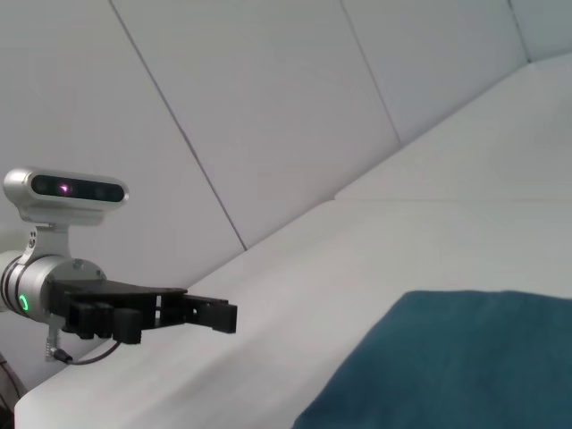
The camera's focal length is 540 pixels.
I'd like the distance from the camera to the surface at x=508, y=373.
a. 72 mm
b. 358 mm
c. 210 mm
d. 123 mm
b.
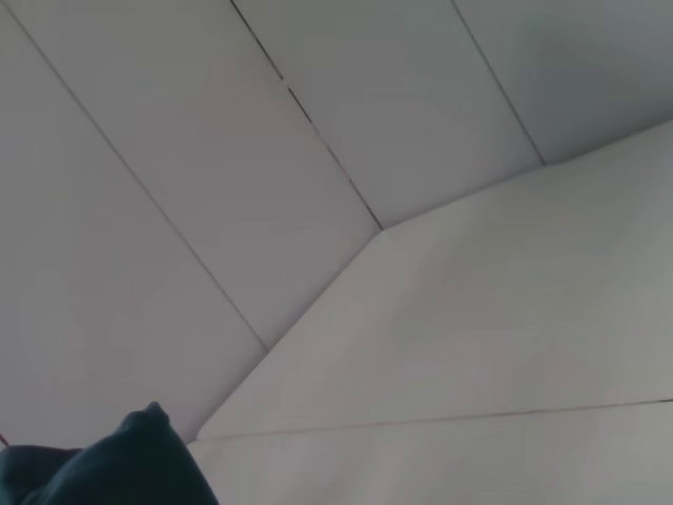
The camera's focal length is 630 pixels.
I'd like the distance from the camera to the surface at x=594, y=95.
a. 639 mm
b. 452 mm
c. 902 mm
c.
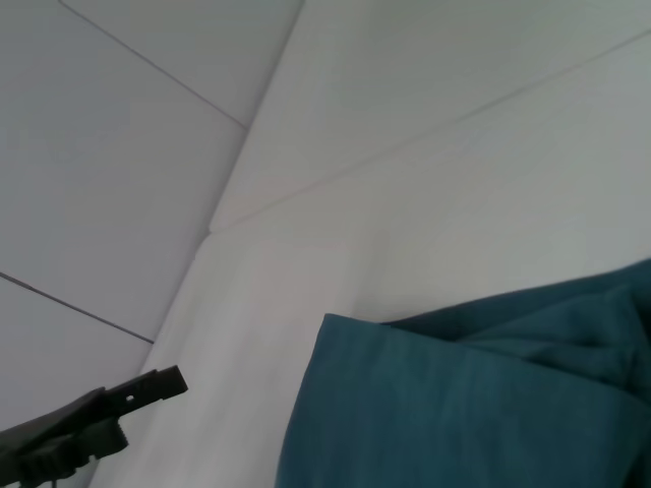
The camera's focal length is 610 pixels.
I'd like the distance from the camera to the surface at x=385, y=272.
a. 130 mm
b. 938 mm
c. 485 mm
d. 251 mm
c.
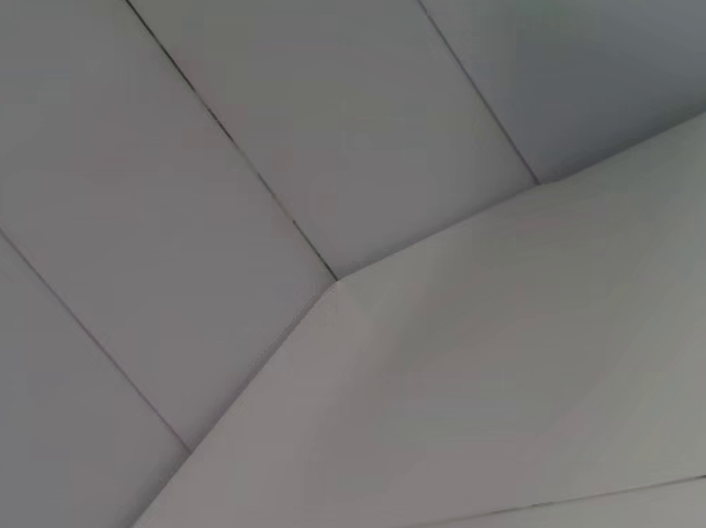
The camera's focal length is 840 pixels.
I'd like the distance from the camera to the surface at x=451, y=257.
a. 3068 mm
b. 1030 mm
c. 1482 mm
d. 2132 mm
b.
